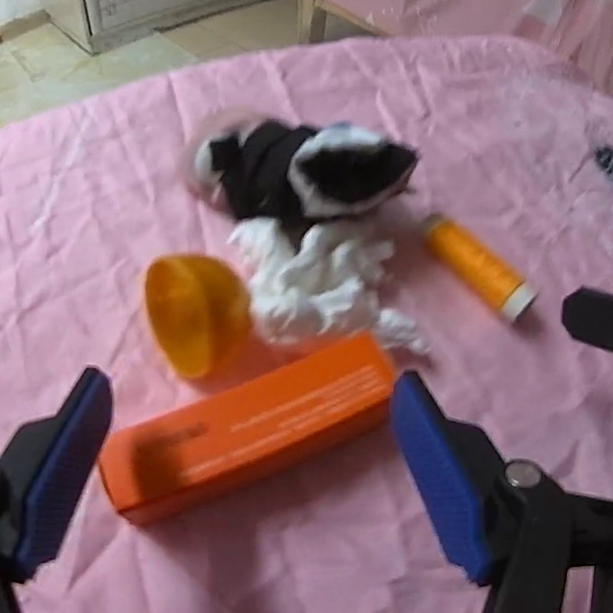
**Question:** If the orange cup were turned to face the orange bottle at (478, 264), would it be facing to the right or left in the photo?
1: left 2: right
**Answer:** 2: right

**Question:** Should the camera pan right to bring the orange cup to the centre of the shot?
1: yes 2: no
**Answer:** 2: no

